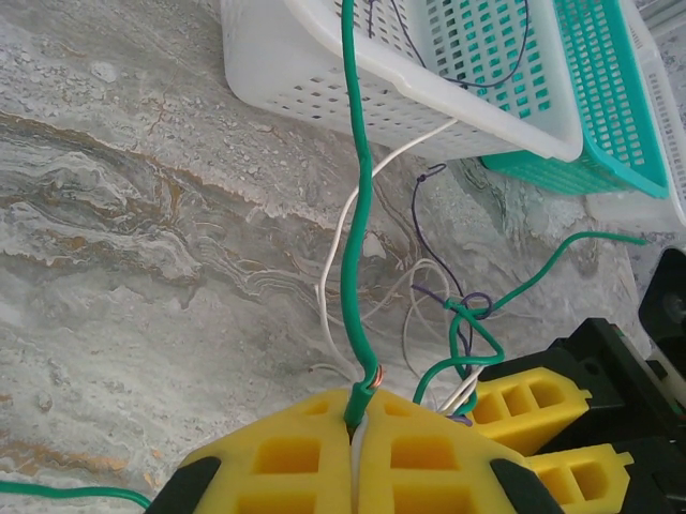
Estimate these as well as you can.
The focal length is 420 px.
Could you check which is nearer to the camera, the bench at (129, 214) or the point at (496, 297)? Format: JSON
=> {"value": "bench at (129, 214)"}
Is the point at (120, 181) more remote from the camera than the point at (300, 232)? Format: JSON
=> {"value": false}
Is the point at (314, 231) nearer the camera than the point at (55, 425), or is it the reverse? Format: JSON
=> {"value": "point at (55, 425)"}
checking depth order, the point at (428, 357) or the point at (396, 108) nearer the camera? Format: JSON
=> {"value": "point at (396, 108)"}
Measure the straight-line distance from the bench at (129, 214) to the point at (300, 232). Report lengths in cm. Round it. Format: JSON
=> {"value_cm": 9}
